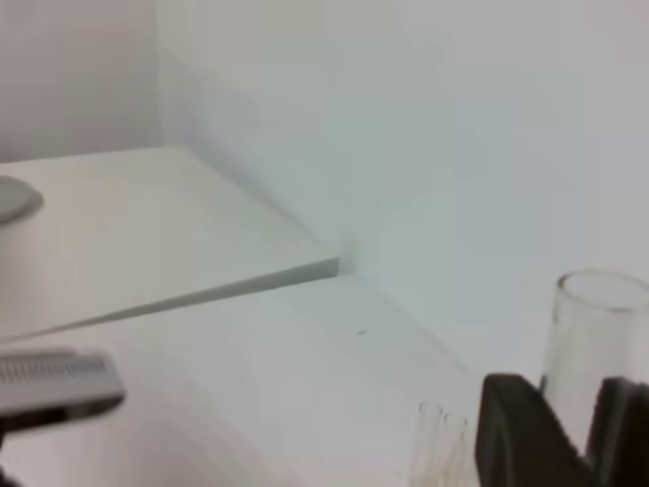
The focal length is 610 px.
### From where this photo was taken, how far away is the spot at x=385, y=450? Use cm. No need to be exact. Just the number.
60

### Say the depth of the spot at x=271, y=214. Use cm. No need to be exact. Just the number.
110

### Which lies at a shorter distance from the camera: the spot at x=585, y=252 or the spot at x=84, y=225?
spot at x=585, y=252

